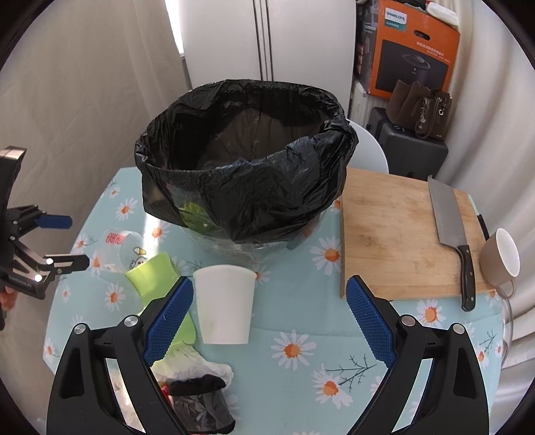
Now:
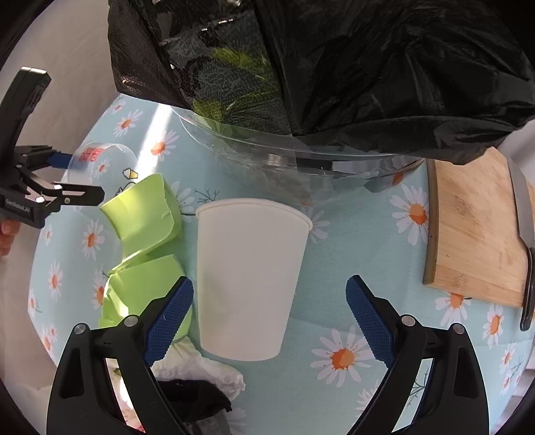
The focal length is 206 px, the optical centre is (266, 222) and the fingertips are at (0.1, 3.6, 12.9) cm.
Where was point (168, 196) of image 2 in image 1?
[173, 266]
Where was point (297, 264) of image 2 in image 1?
[249, 298]
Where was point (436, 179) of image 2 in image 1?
[343, 228]
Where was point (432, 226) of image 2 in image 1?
[342, 260]
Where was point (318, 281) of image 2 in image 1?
[267, 306]
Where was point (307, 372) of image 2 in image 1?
[271, 361]
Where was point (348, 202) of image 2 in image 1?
[279, 258]
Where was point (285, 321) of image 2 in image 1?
[248, 329]
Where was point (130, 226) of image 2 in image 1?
[146, 286]
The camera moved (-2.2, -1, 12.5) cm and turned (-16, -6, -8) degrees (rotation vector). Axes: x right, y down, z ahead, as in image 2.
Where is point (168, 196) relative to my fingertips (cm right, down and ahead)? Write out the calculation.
Match in image 1: (173, 266)
Lens distortion: too large to triangulate
Depth ≈ 16.5 cm
Right of the camera ≈ -8.6 cm
Down from the camera ≈ -2.3 cm
Offset = (right, down, depth) - fingertips = (-8.6, -2.3, 16.5) - (0.1, 3.6, 12.9) = (-8.7, -5.9, 3.6) cm
If I closed now, would that point be between the fingertips? no
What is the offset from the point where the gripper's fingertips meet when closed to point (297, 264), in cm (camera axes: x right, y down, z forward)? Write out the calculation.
Match in image 1: (249, 298)
Lens distortion: too large to triangulate
Depth ≈ 12.3 cm
Right of the camera = (x - centre x) * depth / focal length = (297 - 266) * 12.3 / 206 = 1.9 cm
Down from the camera = (y - centre y) * depth / focal length = (264 - 222) * 12.3 / 206 = 2.5 cm
Offset = (right, down, depth) - fingertips = (1.9, 2.5, 12.3) - (0.1, 3.6, 12.9) = (1.8, -1.1, -0.6) cm
If I closed now, would that point be between the fingertips? maybe
